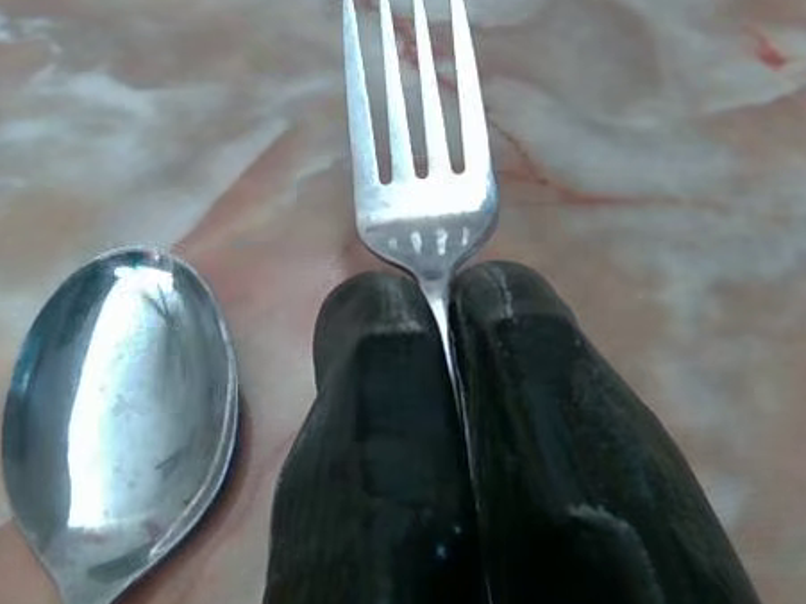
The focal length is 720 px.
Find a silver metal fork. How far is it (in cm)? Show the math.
Location: (422, 224)
Edges: (354, 184), (492, 172)
Apparent span = √((492 - 354)² + (184 - 172)²) = 139 px
Real span ≈ 2.6 cm
Depth = focal length × real span / apparent span = 720 × 2.6 / 139 = 13.5 cm
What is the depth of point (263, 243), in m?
0.168
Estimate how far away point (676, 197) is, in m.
0.179
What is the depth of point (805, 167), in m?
0.187
